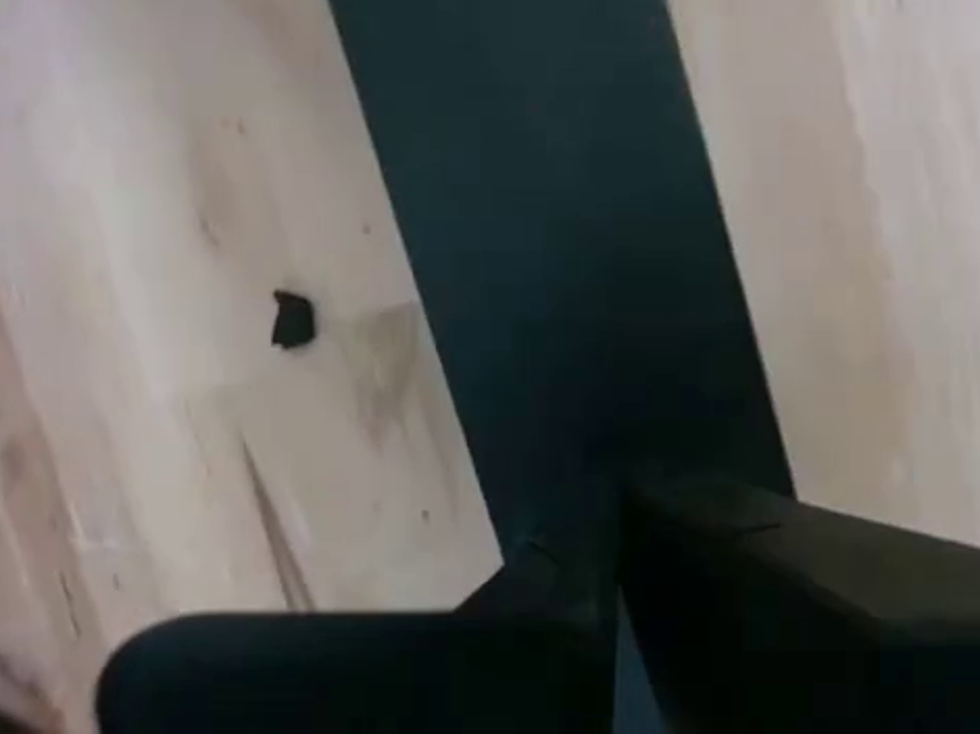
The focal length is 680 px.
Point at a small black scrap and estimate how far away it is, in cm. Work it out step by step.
Location: (292, 328)
Edge pixels: (293, 349), (295, 295)
Size in pixels = √((295 − 293)² + (349 − 295)²) = 54 px
Physical size ≈ 1.3 cm
Depth = focal length × physical size / size in pixels = 680 × 1.3 / 54 = 16.4 cm
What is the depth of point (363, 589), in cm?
17.0
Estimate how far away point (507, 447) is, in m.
0.121
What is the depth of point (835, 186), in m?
0.154
